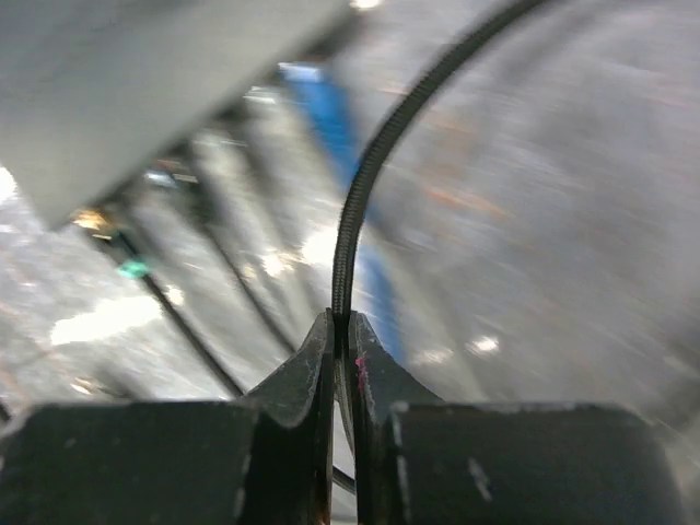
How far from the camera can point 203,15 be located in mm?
145

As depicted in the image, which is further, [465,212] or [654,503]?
[465,212]

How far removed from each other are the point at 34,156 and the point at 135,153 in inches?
1.87

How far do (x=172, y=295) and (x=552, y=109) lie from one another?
19.3 centimetres

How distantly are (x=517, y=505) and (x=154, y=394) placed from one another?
0.258 m

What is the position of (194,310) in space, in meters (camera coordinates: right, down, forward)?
(-0.080, 0.024, 0.221)

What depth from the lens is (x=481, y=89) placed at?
0.530 feet

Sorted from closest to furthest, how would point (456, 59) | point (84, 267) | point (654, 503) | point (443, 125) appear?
1. point (654, 503)
2. point (456, 59)
3. point (443, 125)
4. point (84, 267)

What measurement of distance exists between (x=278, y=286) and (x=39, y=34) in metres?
0.135

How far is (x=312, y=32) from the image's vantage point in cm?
14.1

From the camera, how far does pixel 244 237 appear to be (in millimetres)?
201

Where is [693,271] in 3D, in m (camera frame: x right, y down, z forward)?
(0.141, 0.003, 0.172)

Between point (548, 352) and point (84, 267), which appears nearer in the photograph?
point (548, 352)

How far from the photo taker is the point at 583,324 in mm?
188

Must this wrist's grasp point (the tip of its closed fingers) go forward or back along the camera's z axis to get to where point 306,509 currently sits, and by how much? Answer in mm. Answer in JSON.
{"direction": "back", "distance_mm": 90}

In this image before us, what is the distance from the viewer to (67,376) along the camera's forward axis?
25.4 cm

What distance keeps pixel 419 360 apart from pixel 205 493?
18.7 cm

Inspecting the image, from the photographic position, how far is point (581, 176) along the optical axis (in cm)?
16.7

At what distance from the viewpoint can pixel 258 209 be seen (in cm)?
19.5

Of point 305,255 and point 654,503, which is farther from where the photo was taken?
point 305,255

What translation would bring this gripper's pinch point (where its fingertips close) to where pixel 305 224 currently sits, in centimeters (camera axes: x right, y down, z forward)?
(-1.7, -3.8, 4.4)

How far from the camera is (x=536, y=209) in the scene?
6.86 inches

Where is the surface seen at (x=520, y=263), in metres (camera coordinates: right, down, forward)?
(0.074, 0.000, 0.183)

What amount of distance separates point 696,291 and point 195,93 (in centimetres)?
21.4

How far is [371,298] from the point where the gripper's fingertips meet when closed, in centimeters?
5.4

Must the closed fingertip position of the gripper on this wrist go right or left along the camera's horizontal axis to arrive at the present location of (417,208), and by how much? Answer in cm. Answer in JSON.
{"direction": "right", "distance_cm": 3.1}

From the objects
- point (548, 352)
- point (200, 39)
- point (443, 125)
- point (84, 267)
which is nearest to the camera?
point (200, 39)
